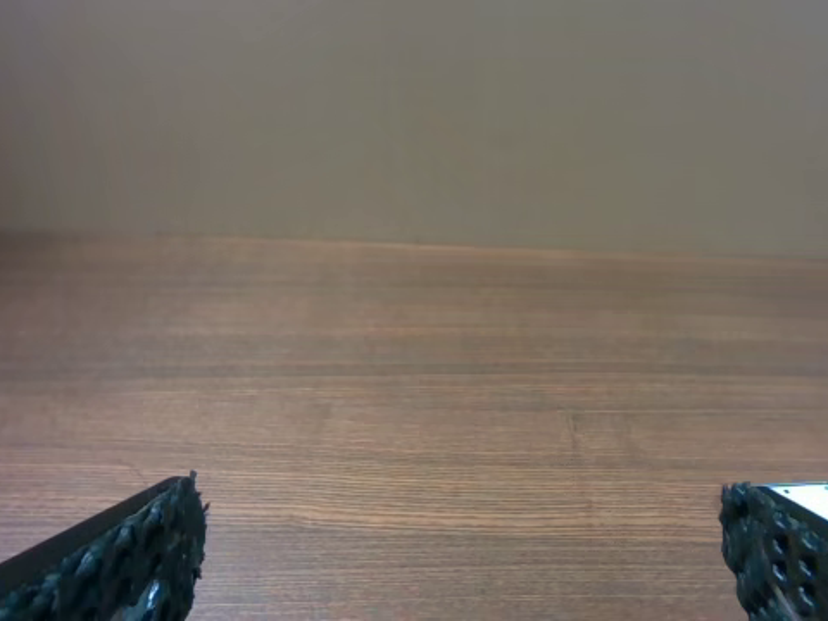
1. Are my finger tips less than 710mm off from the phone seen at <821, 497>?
yes
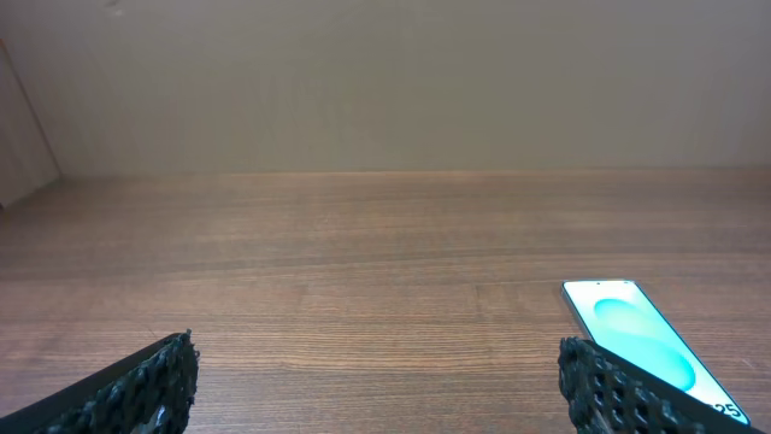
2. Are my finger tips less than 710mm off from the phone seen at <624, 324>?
yes
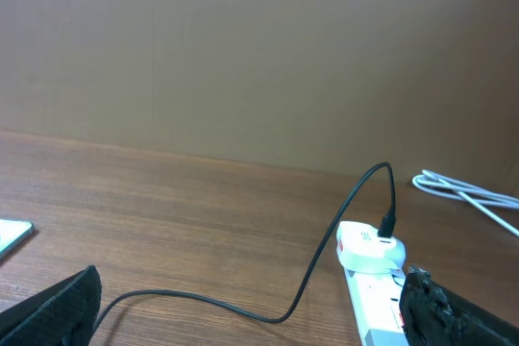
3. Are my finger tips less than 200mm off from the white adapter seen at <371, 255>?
no
